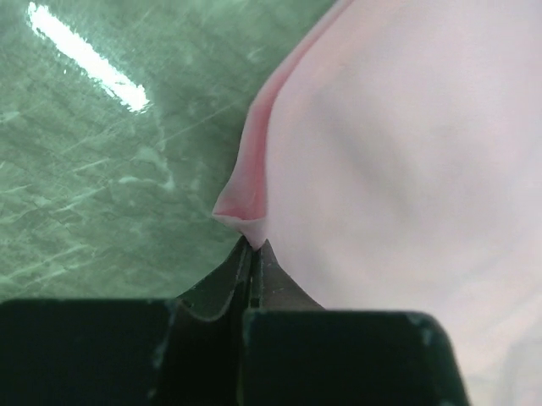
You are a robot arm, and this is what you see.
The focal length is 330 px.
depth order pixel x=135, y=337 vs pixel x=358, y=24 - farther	pixel x=358, y=24
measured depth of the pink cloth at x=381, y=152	17.0 cm
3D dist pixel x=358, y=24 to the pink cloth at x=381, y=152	6.1 cm
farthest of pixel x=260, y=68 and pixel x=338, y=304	pixel x=338, y=304
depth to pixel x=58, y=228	15.8 cm
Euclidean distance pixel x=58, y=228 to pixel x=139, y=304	15.2 cm
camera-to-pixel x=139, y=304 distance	3.3 cm
